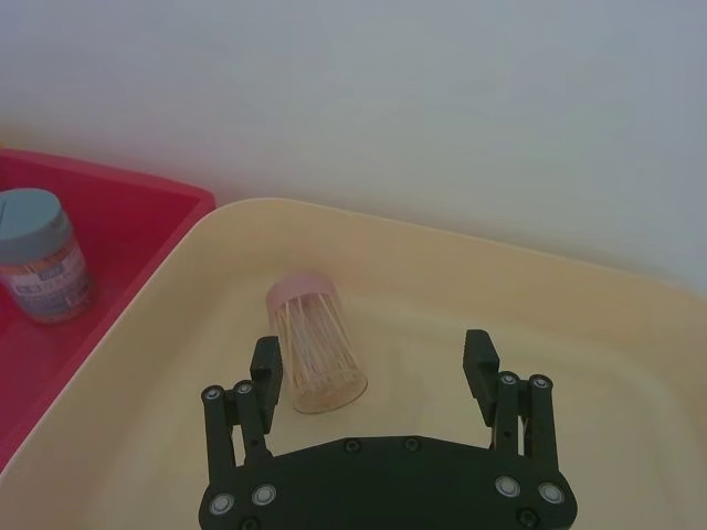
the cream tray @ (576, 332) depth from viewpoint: 33 cm
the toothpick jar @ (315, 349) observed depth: 26 cm
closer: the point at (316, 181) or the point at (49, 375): the point at (49, 375)
